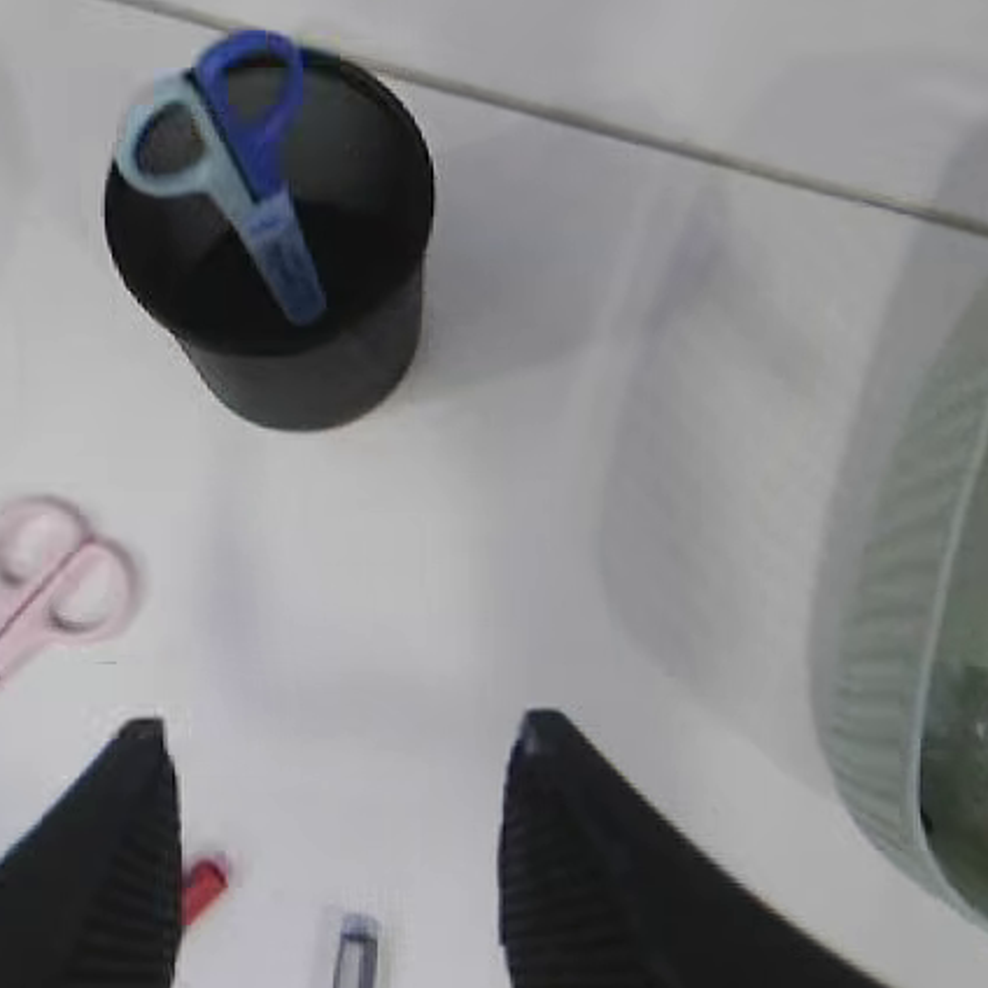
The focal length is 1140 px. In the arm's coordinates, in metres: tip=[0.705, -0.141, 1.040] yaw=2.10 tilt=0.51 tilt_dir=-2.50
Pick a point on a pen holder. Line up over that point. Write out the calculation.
Pen holder: pixel (357, 168)
Where the gripper would land: (370, 648)
Gap right in the picture ≈ -0.002 m
Gap up in the picture ≈ 0.140 m
Picture right, in the arm's axes = (cos(yaw), sin(yaw)) = (cos(2.10), sin(2.10)) = (-0.505, 0.863)
Picture up, in the arm's axes = (-sin(yaw), cos(yaw)) = (-0.863, -0.505)
Move = gap right × picture right + gap up × picture up = -0.002 × (-0.505, 0.863) + 0.140 × (-0.863, -0.505) = (-0.120, -0.072) m
New position = tip + move = (0.705, -0.141) + (-0.120, -0.072) = (0.585, -0.213) m
Length of the move = √((-0.120)² + (-0.072)²) = 0.140 m
Lined up to begin with (within 0.02 m)? 0.140 ≥ 0.02, so no
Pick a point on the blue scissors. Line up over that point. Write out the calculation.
Blue scissors: pixel (238, 168)
Where the gripper would land: (370, 648)
Gap right in the picture ≈ -0.032 m
Gap up in the picture ≈ 0.129 m
Picture right, in the arm's axes = (cos(yaw), sin(yaw)) = (cos(2.10), sin(2.10)) = (-0.505, 0.863)
Picture up, in the arm's axes = (-sin(yaw), cos(yaw)) = (-0.863, -0.505)
Move = gap right × picture right + gap up × picture up = -0.032 × (-0.505, 0.863) + 0.129 × (-0.863, -0.505) = (-0.095, -0.093) m
New position = tip + move = (0.705, -0.141) + (-0.095, -0.093) = (0.610, -0.234) m
Length of the move = √((-0.095)² + (-0.093)²) = 0.133 m
Lined up to begin with (within 0.02 m)? 0.133 ≥ 0.02, so no
